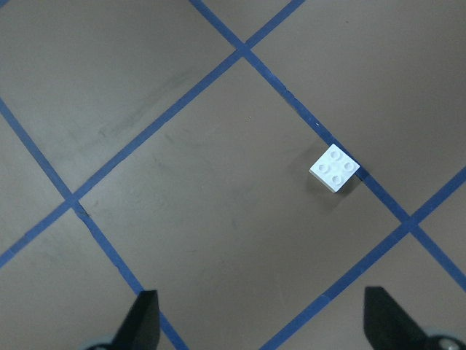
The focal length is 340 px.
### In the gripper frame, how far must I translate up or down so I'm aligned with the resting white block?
up 4.7 cm

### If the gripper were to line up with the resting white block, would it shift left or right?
right

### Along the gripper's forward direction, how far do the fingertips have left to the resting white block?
15.4 cm

